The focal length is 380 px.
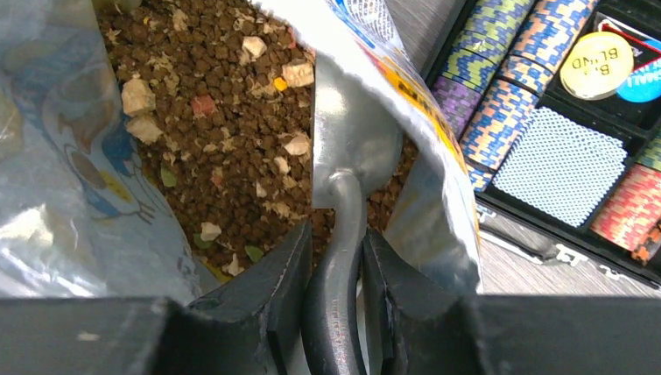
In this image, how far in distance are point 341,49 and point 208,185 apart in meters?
0.17

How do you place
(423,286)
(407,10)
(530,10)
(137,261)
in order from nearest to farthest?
(423,286) < (137,261) < (530,10) < (407,10)

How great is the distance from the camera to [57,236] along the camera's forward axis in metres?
0.12

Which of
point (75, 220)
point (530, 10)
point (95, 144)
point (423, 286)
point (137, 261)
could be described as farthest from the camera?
point (530, 10)

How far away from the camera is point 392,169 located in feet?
0.54

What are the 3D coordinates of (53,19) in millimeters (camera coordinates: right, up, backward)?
(-99, 60, -138)

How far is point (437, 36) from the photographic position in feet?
1.10

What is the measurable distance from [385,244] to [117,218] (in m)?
0.13

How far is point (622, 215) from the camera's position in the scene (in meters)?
0.32

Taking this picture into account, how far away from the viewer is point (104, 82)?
7.40 inches

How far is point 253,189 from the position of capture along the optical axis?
9.46 inches

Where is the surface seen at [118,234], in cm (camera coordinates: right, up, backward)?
(-9.3, -2.1, -16.8)

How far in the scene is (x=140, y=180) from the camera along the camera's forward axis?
0.24m

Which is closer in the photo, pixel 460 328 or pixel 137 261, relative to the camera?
pixel 460 328

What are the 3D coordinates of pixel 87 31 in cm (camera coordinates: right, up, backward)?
(-9.9, 6.4, -15.6)

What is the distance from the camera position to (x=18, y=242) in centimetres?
11.2

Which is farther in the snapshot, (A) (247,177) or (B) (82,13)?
(A) (247,177)

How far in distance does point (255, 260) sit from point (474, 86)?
215 mm

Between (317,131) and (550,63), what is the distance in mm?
237

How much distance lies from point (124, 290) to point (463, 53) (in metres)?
0.28

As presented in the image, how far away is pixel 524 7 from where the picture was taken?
0.28 metres

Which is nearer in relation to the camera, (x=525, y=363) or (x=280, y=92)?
(x=525, y=363)

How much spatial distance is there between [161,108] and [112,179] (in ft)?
0.16
